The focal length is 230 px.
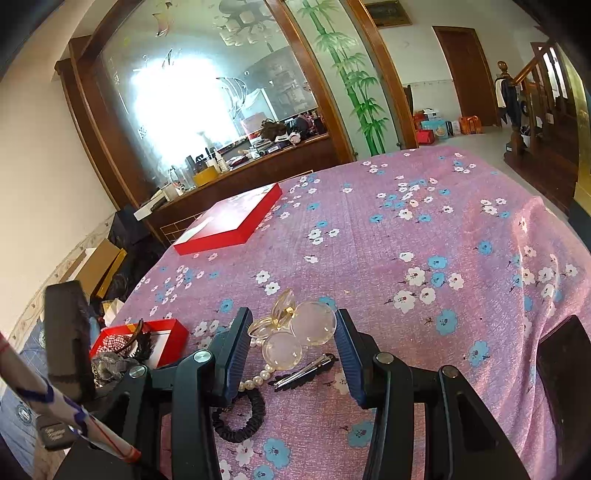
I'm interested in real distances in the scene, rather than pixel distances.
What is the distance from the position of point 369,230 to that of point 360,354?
0.269 metres

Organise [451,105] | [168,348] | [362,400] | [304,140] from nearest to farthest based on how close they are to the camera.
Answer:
[362,400], [168,348], [304,140], [451,105]

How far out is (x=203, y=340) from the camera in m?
0.269

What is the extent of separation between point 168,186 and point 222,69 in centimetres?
61.7

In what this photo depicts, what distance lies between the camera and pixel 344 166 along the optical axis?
0.603 metres

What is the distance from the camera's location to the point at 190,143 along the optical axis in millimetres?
1019

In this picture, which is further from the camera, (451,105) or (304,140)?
(451,105)

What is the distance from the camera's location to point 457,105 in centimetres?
250.1

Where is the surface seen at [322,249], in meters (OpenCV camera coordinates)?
(0.045, -0.008, 0.333)

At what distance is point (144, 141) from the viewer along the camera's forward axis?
106.6cm

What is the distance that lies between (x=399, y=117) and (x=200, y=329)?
0.818 meters

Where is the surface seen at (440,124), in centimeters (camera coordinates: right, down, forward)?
(244.2, -214.8, 267.6)

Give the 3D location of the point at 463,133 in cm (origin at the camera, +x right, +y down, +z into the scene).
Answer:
(291.8, -207.0, 259.1)

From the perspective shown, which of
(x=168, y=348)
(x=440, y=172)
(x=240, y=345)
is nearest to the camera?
(x=240, y=345)

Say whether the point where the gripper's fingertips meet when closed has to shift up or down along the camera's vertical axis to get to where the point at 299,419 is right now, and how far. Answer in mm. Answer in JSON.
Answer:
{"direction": "down", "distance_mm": 98}

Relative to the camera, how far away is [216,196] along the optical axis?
91.4cm

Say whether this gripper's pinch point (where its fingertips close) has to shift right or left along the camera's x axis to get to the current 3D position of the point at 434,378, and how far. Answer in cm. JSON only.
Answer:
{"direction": "right", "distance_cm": 5.3}

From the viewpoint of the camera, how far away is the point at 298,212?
47.1cm

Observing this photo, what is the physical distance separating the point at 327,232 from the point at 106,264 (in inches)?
46.89

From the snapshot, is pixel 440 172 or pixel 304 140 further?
pixel 304 140

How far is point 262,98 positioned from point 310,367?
0.964 m

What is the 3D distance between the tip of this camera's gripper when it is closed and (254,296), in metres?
0.184

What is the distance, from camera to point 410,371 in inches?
2.59

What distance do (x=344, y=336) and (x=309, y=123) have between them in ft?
2.728

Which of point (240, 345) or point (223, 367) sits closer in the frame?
point (223, 367)

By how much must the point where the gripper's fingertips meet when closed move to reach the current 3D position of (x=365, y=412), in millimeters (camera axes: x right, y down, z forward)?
(55, 83, 7)

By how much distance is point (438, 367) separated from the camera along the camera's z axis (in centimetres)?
13.7
